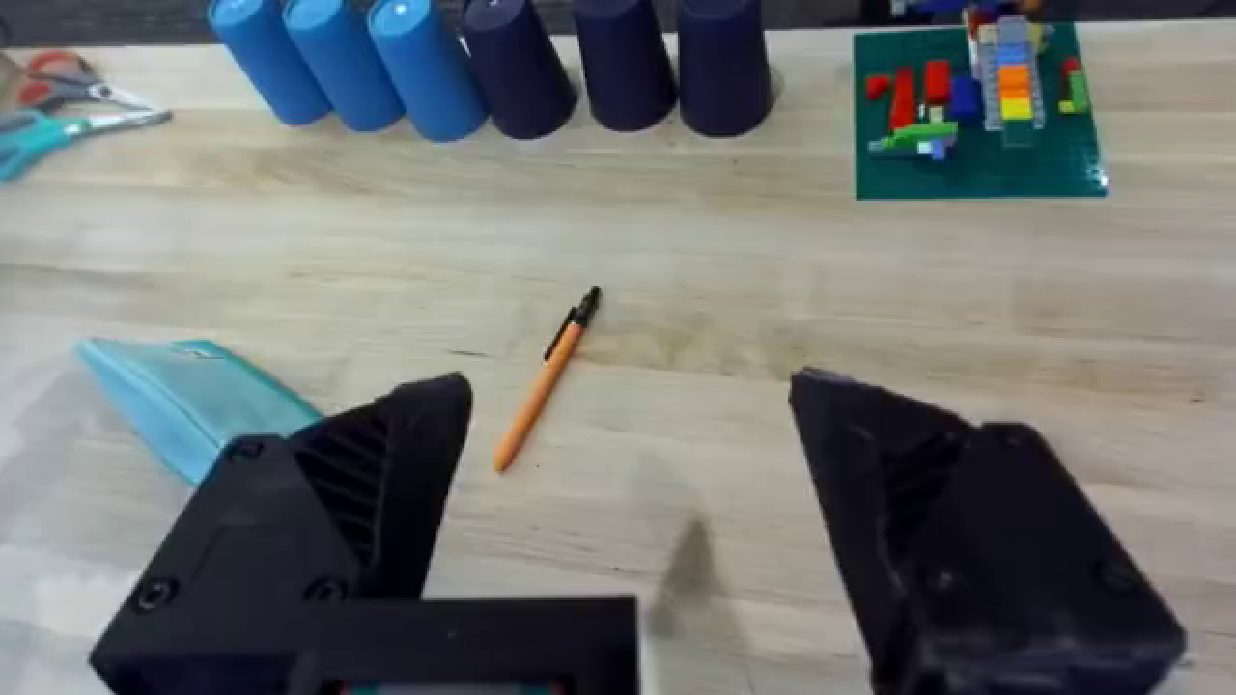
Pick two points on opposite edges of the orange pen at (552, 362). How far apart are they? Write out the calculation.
Actual size ≈ 14.3 cm
Opposite edges: (496, 468), (594, 286)
Size in the image = √((594 - 496)² + (468 - 286)²) = 207 px
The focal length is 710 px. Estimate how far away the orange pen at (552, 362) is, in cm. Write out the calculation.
Distance = focal length × actual size / size in the image = 710 × 14.3 / 207 = 49.0 cm
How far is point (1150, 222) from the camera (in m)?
0.457
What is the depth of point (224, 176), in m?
0.640
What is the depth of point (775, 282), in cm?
48.9
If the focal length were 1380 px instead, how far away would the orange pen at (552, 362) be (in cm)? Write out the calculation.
Distance = focal length × actual size / size in the image = 1380 × 14.3 / 207 = 95.3 cm
